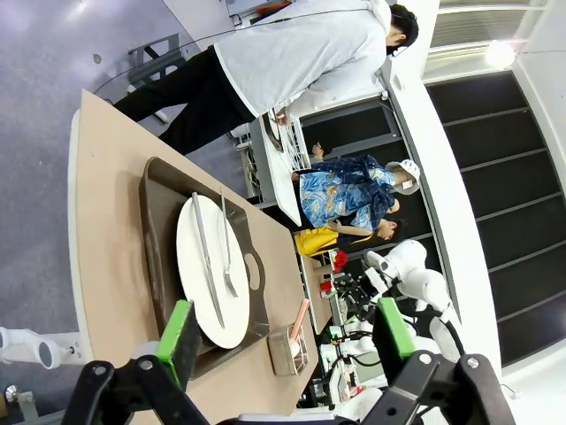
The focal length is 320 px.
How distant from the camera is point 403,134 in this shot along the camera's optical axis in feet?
15.395

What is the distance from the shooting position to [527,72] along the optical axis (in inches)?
148.00

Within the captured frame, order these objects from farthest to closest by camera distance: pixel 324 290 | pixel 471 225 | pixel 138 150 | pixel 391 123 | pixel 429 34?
pixel 391 123 → pixel 471 225 → pixel 429 34 → pixel 324 290 → pixel 138 150

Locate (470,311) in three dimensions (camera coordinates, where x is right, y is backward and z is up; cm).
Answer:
(267.2, -390.6, -133.5)

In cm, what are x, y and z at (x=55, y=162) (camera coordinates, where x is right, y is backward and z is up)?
(-100.0, -115.8, 24.1)

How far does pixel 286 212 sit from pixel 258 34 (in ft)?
2.794

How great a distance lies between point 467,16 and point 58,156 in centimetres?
482.0

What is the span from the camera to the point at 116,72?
173.7cm

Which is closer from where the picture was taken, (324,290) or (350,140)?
(324,290)

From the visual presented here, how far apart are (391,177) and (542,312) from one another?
12.703ft

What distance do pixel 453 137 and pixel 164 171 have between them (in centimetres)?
482.6

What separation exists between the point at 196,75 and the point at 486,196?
434.6 centimetres

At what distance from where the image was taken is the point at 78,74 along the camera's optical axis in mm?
1370

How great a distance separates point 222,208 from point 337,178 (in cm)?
167.5

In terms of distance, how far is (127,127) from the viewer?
39.5 centimetres

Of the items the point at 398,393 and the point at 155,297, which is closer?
the point at 398,393

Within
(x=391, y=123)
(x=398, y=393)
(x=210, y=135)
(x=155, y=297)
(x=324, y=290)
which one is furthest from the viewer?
(x=391, y=123)

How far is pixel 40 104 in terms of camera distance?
3.573 ft

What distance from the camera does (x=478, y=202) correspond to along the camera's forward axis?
158.75 inches

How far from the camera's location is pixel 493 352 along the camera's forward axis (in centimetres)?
367.7

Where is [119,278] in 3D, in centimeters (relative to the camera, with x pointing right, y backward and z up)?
(-17.5, -31.4, -6.6)

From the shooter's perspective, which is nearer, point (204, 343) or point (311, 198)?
point (204, 343)

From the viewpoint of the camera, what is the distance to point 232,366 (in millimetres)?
513
